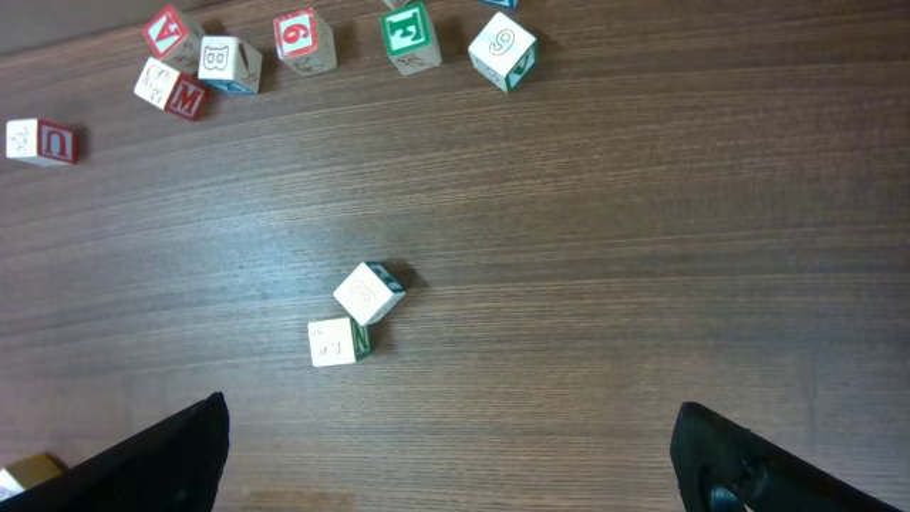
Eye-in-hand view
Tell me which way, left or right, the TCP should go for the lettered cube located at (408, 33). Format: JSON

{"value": "left"}

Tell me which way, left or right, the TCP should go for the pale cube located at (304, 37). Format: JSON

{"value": "left"}

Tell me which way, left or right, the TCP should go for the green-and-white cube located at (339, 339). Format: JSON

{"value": "left"}

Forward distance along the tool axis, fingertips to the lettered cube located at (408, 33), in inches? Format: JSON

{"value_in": 9.9}

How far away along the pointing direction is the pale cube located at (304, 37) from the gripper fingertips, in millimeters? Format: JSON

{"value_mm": 267}

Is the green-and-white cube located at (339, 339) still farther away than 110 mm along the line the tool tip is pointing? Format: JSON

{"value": true}

